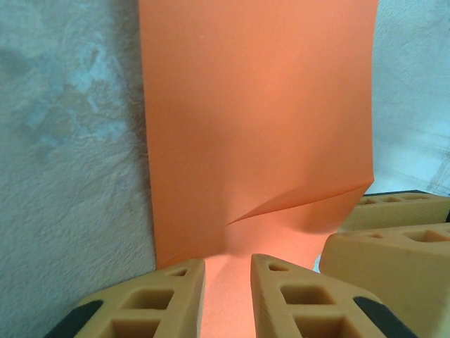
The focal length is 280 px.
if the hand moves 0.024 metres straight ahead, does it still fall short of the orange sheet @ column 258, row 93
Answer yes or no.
No.
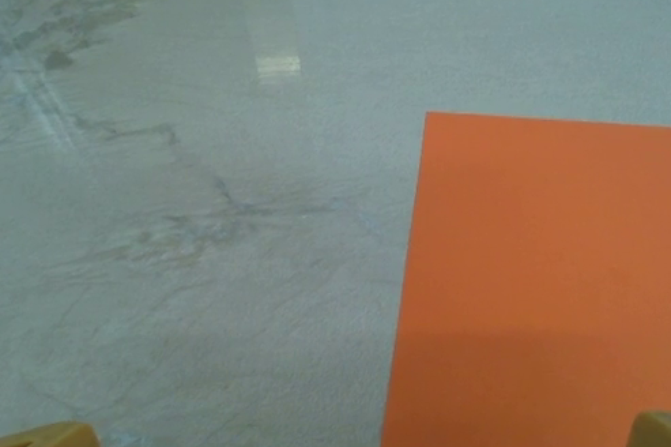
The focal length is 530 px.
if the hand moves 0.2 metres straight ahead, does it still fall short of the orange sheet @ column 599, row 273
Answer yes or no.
No.
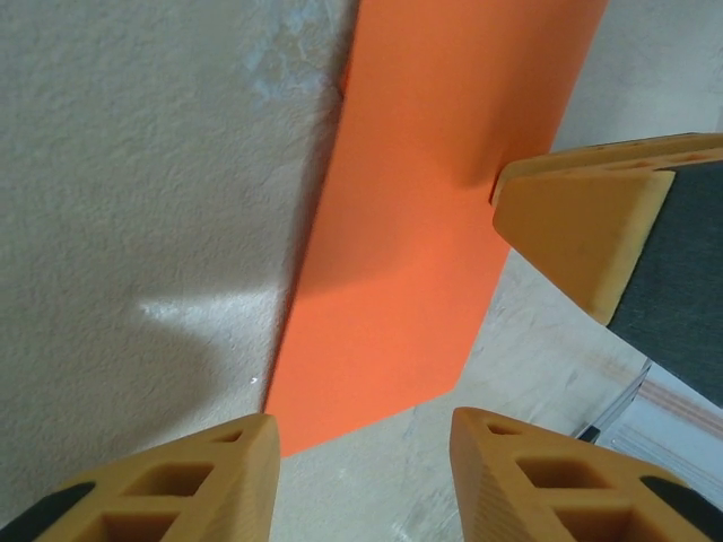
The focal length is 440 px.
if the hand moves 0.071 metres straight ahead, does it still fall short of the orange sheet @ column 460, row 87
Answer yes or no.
No.
